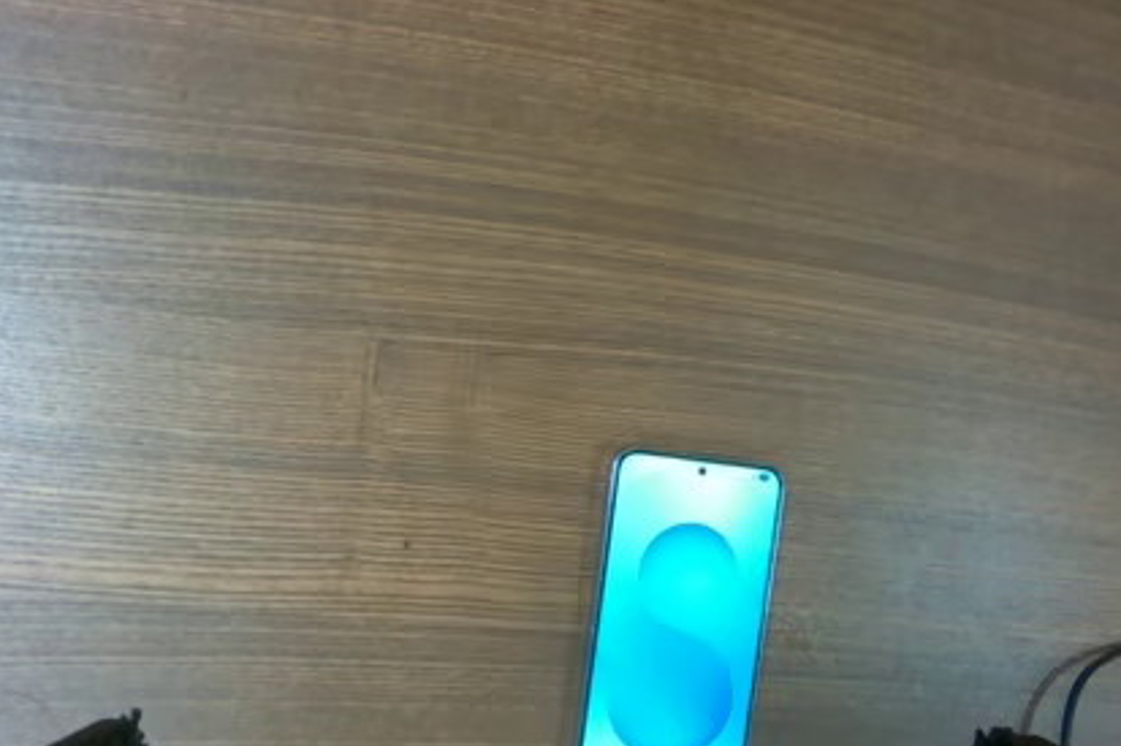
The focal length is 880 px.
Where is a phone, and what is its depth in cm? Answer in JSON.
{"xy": [696, 505], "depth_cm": 34.4}
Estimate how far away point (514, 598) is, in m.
0.338
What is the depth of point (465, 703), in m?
0.336
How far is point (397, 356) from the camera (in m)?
0.324
